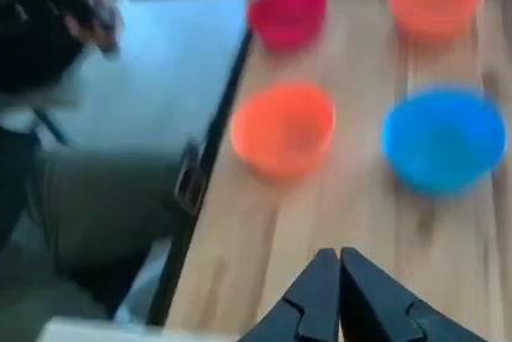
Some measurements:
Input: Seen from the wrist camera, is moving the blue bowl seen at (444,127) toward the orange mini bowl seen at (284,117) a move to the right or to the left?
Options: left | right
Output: left
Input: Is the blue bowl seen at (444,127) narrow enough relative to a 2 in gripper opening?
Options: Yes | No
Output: No
